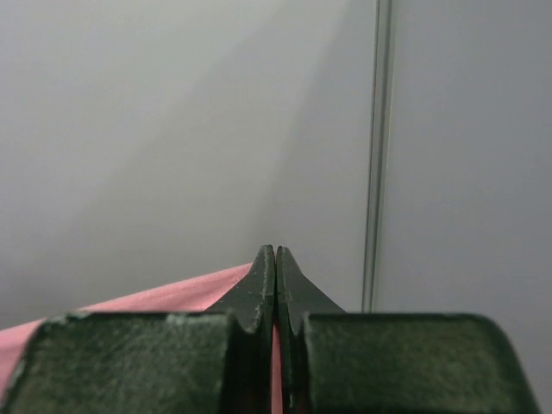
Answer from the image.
For my depth test, please say which of the spot at <21, 15> and the spot at <461, 113> is the farther object. Tell me briefly.
It's the spot at <21, 15>.
For my depth test, please say which of the spot at <60, 19> and the spot at <428, 384> is the farther object. Tell me briefly.
It's the spot at <60, 19>.
For my depth test, please say which of the spot at <266, 85> and the spot at <423, 332> is the farther object. Tell me briefly.
It's the spot at <266, 85>.
